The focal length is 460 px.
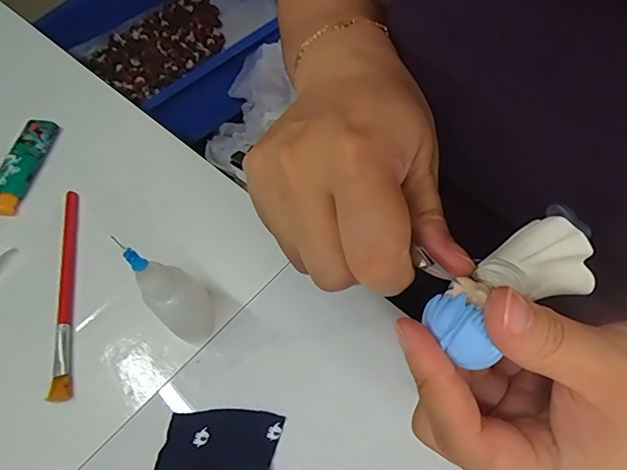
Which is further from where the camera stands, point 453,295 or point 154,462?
point 154,462

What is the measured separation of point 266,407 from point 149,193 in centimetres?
18.5

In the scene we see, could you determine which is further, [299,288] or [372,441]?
[299,288]

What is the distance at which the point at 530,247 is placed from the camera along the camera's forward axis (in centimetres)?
13.7

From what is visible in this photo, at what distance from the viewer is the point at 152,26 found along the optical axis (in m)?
1.112

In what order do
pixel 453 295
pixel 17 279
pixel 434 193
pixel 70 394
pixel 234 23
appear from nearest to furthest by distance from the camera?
pixel 453 295 < pixel 434 193 < pixel 70 394 < pixel 17 279 < pixel 234 23

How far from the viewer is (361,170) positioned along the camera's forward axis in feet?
0.465

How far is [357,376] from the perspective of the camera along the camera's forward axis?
263 mm

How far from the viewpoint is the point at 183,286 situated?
260 mm

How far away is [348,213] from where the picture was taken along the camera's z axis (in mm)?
146

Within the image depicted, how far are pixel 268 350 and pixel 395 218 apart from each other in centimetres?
16.6

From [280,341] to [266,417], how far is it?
0.143 feet

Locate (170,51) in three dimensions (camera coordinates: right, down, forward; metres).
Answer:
(-0.295, -0.389, 1.052)

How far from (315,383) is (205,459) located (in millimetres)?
69

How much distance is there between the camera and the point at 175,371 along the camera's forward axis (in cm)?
28.4

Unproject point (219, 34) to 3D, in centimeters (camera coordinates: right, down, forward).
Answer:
(-19.6, -43.5, 106.0)

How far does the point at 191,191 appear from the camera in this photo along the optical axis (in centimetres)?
36.4

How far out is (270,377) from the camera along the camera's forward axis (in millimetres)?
271

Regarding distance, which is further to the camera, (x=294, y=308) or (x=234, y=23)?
(x=234, y=23)

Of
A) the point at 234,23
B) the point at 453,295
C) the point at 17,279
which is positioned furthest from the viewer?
the point at 234,23

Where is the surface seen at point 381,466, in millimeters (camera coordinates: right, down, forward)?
(37, 123, 238)

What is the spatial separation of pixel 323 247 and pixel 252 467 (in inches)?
6.12

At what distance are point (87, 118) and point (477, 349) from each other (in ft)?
1.269
